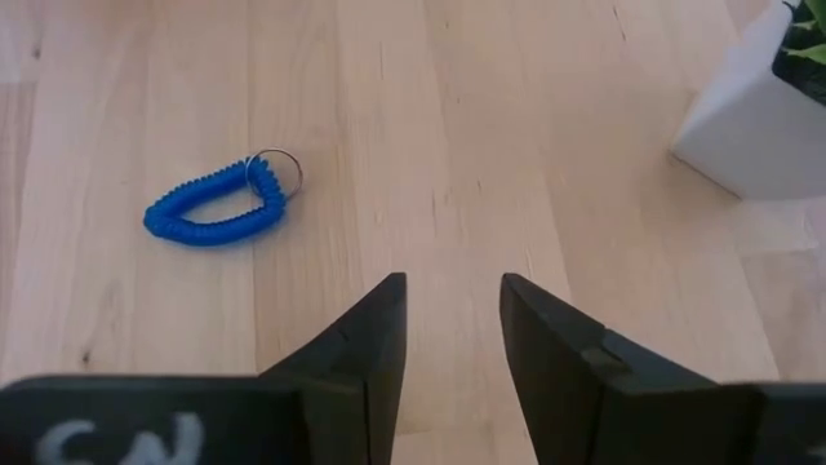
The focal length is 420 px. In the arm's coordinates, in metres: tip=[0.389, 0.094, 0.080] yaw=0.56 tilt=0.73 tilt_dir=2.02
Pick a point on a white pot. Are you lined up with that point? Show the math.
White pot: pixel (753, 133)
Spot straight below the gripper: (419, 339)
Gap right in the image: about 0.137 m
Gap up in the image: about 0.082 m
Image right, in the arm's axes = (cos(yaw), sin(yaw)) = (cos(0.56), sin(0.56)) = (0.847, 0.531)
Image up, in the arm's axes = (-sin(yaw), cos(yaw)) = (-0.531, 0.847)
Move = gap right * image right + gap up * image up = 0.137 * (0.847, 0.531) + 0.082 * (-0.531, 0.847) = (0.072, 0.142) m
Target = tip + move = (0.389, 0.094) + (0.072, 0.142) = (0.461, 0.236) m
Length of the move = sqrt(0.072^2 + 0.142^2) = 0.159 m
Lined up (within 0.02 m)? 0.159 >= 0.02, so no
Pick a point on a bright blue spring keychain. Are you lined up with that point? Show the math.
Bright blue spring keychain: pixel (245, 173)
Spot straight below the gripper: (419, 339)
Gap right in the image: about -0.078 m
Gap up in the image: about 0.068 m
Image right, in the arm's axes = (cos(yaw), sin(yaw)) = (cos(0.56), sin(0.56)) = (0.847, 0.531)
Image up, in the arm's axes = (-sin(yaw), cos(yaw)) = (-0.531, 0.847)
Move = gap right * image right + gap up * image up = -0.078 * (0.847, 0.531) + 0.068 * (-0.531, 0.847) = (-0.102, 0.016) m
Target = tip + move = (0.389, 0.094) + (-0.102, 0.016) = (0.287, 0.110) m
Length of the move = sqrt((-0.102)^2 + 0.016^2) = 0.103 m
Lined up (within 0.02 m)? 0.103 >= 0.02, so no
